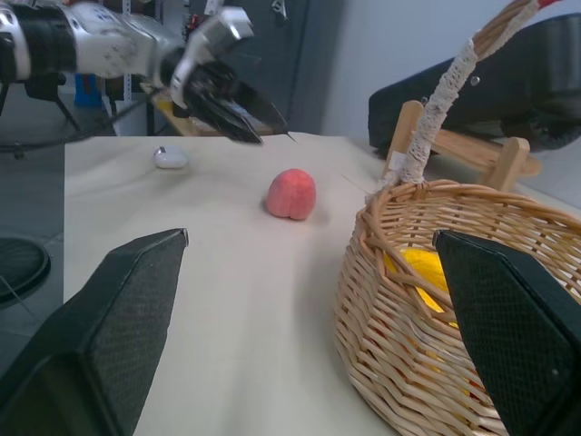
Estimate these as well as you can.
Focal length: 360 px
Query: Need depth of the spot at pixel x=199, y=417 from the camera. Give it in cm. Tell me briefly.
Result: Roughly 21.2 cm from the viewpoint.
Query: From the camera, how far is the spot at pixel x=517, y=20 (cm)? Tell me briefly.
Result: Somewhere near 22.1 cm.
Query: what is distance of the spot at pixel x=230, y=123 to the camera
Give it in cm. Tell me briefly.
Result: It's about 35.0 cm away.
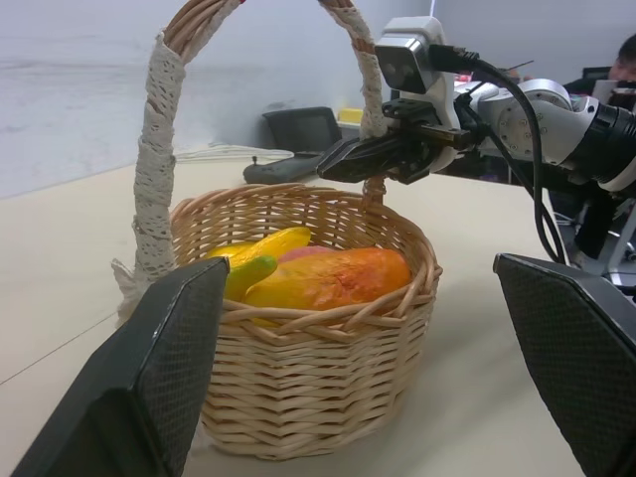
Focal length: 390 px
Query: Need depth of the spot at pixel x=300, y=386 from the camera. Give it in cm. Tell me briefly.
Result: Roughly 19.6 cm from the viewpoint.
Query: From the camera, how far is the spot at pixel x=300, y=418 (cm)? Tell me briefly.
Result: Somewhere near 21.0 cm.
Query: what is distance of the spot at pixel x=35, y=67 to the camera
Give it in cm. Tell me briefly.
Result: It's about 64.5 cm away.
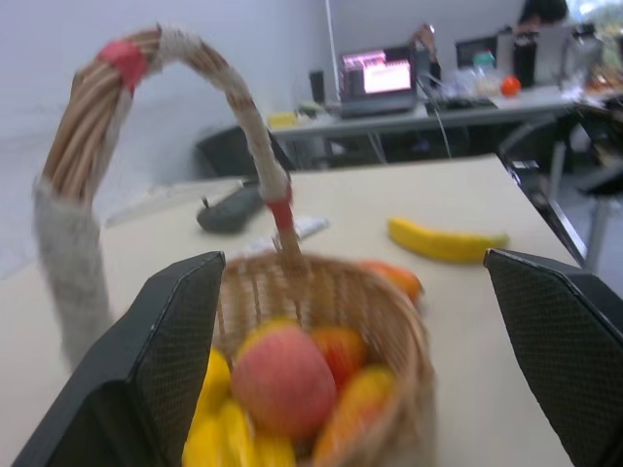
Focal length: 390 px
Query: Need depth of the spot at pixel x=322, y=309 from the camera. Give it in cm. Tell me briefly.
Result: Roughly 31.1 cm from the viewpoint.
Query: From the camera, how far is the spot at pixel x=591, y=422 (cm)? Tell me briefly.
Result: Somewhere near 6.5 cm.
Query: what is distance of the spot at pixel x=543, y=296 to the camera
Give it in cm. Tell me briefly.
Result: It's about 7.8 cm away.
